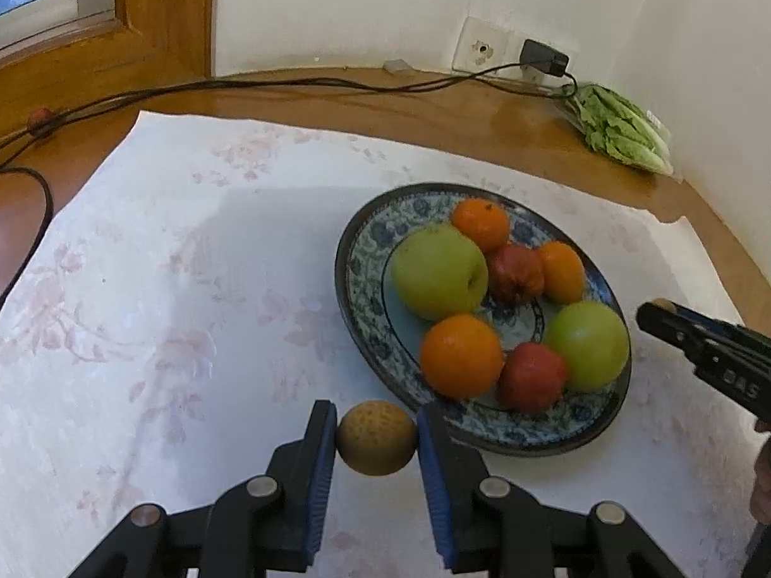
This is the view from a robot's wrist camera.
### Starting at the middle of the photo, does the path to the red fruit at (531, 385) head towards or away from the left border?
away from

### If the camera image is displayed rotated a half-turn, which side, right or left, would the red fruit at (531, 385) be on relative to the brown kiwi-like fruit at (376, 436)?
left

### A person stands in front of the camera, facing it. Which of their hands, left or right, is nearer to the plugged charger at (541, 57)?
left

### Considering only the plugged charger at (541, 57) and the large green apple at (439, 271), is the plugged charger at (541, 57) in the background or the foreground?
the background

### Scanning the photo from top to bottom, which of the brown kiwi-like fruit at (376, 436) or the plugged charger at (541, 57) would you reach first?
the plugged charger

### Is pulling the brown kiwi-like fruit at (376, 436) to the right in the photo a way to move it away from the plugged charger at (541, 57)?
no

